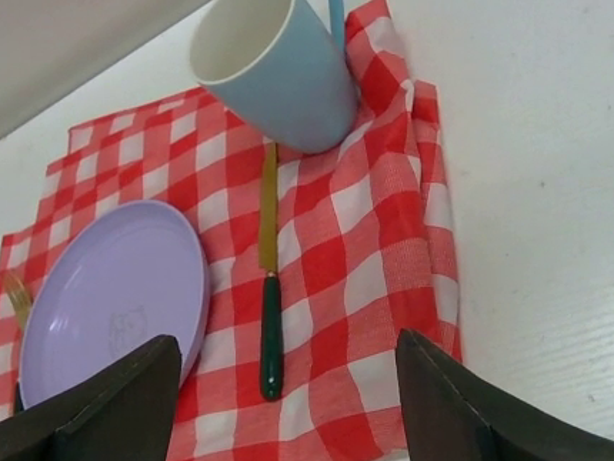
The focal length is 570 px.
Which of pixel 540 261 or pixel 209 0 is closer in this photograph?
pixel 540 261

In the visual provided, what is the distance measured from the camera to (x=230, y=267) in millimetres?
403

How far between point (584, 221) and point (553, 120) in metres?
0.07

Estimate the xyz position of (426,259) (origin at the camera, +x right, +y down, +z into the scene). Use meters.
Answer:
(0.064, 0.016, 0.301)

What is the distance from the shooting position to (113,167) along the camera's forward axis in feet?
1.77

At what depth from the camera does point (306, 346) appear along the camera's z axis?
0.33 m

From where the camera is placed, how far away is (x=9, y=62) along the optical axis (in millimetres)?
649

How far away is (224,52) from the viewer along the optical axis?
377 mm

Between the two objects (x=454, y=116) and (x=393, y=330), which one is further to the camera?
(x=454, y=116)

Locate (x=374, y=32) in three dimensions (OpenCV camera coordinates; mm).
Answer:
(44, -128, 375)

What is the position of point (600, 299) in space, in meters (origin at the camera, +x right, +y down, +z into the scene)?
(0.147, 0.034, 0.279)

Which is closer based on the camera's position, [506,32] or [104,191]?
[506,32]

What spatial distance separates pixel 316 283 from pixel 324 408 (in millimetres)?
78

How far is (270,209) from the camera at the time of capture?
0.40 metres

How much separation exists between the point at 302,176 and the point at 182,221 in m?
0.10

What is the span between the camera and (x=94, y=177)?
55.3 cm

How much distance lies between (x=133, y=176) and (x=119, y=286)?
108 mm

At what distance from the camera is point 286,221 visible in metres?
0.38

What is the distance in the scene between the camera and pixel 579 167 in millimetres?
313

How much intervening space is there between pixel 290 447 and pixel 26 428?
24.9cm

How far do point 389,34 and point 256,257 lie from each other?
0.17 metres

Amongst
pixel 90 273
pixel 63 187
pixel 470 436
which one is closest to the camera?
pixel 470 436

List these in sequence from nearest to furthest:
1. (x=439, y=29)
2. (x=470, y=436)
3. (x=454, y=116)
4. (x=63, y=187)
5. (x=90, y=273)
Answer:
(x=470, y=436) < (x=454, y=116) < (x=439, y=29) < (x=90, y=273) < (x=63, y=187)
